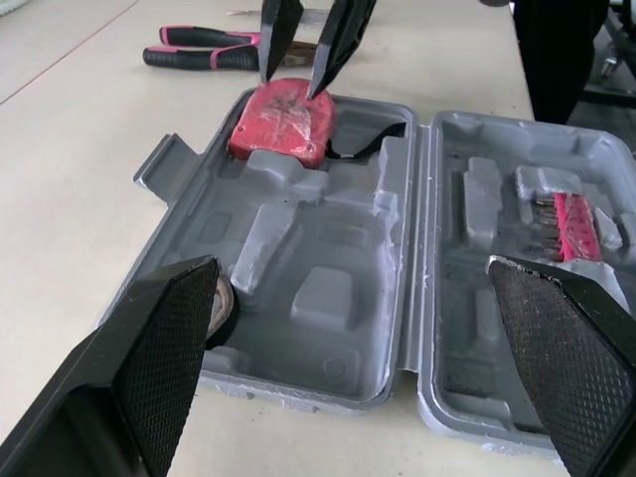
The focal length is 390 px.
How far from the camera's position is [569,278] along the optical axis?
7.5 centimetres

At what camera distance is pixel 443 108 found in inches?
11.34

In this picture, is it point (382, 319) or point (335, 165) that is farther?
point (335, 165)

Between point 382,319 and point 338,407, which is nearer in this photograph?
point 338,407

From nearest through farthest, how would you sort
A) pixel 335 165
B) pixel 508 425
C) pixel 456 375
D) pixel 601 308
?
pixel 601 308
pixel 508 425
pixel 456 375
pixel 335 165

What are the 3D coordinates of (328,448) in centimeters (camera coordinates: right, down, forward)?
(0.4, 7.8, 14.3)

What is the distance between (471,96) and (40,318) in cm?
31.2

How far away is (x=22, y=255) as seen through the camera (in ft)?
0.666

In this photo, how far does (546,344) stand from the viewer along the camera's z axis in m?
0.076

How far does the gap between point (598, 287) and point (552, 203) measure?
159 millimetres

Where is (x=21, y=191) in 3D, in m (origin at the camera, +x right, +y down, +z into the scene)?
(-0.179, -0.028, 0.234)

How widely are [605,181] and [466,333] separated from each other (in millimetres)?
147

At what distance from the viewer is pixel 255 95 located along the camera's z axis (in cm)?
25.4

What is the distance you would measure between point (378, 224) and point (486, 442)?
11.4 centimetres

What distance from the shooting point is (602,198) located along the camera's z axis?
22.0cm

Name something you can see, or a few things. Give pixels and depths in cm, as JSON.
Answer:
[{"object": "tape measure", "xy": [280, 121], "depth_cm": 24.3}]

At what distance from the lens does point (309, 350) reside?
0.165 m

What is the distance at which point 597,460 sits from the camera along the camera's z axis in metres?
0.062
